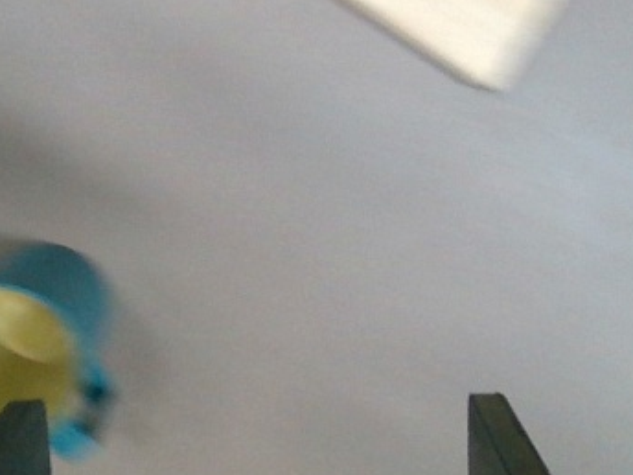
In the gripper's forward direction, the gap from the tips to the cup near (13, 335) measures 0.247m.
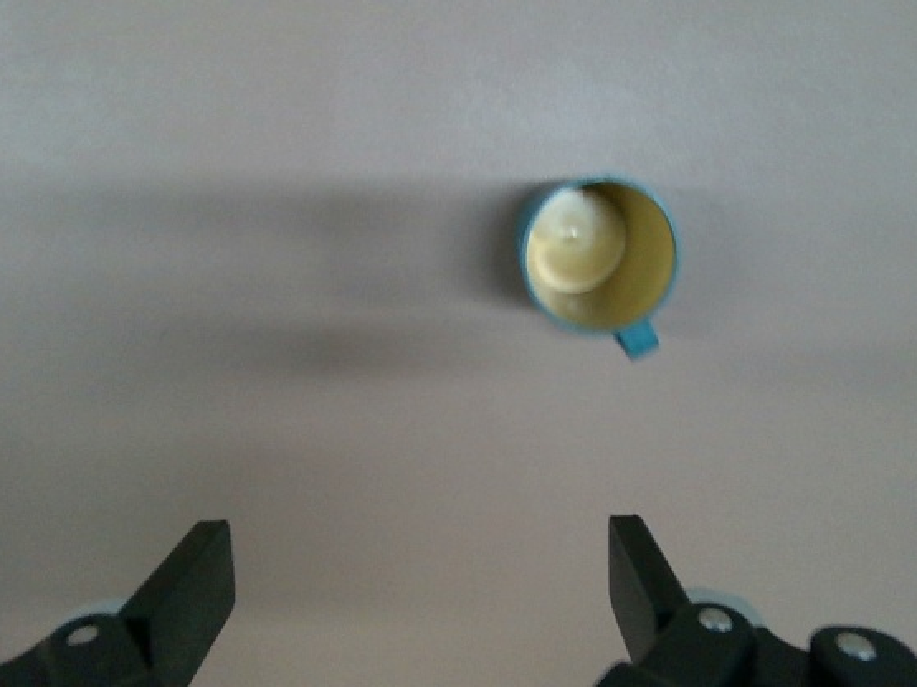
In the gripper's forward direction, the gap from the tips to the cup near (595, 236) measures 0.257m.
